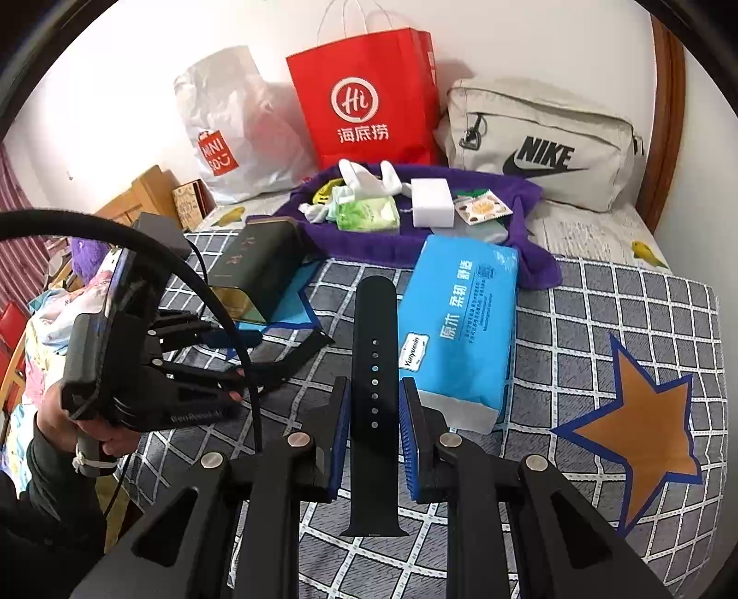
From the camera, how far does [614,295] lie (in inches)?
8.96

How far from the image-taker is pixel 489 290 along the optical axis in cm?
20.0

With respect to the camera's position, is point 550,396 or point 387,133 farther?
point 387,133

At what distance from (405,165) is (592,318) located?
0.359 metres

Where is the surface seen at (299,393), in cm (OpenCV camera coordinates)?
(-6.5, 6.9, 23.2)

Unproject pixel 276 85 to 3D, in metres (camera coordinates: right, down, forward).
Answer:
(-0.228, -0.532, 0.471)

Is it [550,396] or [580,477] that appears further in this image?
[550,396]

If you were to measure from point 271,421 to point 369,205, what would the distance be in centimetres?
27.3

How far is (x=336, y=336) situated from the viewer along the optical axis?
0.269m

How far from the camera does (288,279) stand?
326 millimetres

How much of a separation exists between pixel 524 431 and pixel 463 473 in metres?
0.153

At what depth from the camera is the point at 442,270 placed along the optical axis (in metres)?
0.222

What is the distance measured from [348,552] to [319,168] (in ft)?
2.027

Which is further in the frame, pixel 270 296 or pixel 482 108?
pixel 482 108

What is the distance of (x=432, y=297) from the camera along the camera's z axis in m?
0.206

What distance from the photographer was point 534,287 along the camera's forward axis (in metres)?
0.259

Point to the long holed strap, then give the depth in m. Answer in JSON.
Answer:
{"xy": [375, 369], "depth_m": 0.125}

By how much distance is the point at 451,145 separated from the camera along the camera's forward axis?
401 millimetres

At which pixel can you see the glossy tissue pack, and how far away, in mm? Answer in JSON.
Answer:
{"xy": [457, 332], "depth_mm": 181}
